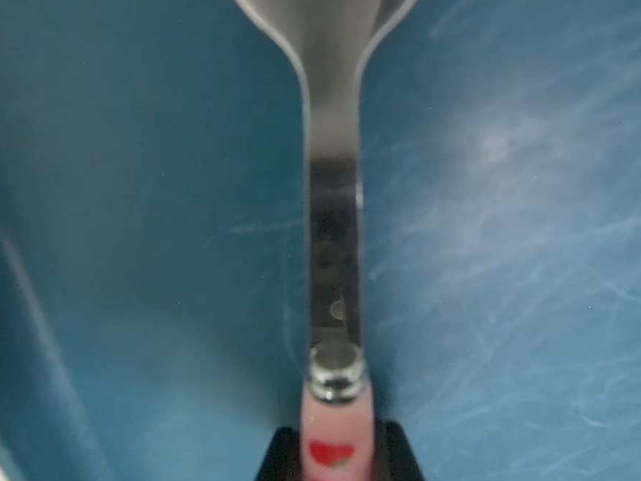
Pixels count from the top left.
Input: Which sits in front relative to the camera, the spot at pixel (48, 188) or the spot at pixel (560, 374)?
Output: The spot at pixel (48, 188).
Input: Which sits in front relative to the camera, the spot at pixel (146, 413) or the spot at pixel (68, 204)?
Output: The spot at pixel (68, 204).
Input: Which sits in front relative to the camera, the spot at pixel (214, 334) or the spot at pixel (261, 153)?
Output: The spot at pixel (261, 153).
